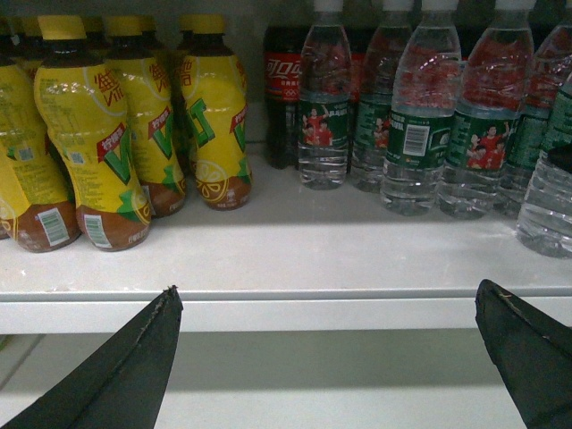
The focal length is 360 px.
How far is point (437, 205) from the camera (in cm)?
42.7
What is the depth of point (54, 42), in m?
0.268
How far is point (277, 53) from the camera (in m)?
0.444
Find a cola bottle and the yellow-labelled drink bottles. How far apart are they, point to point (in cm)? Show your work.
Cola bottle: pixel (284, 88), depth ≈ 46.1 cm
Yellow-labelled drink bottles: pixel (115, 124), depth ≈ 29.9 cm
Difference in the image plane ≈ 16.4 cm
Depth difference = 46.1 - 29.9 = 16.2 cm
Total distance = sqrt(difference in the image plane^2 + depth difference^2) = sqrt(16.4^2 + 16.2^2) = 23.1 cm
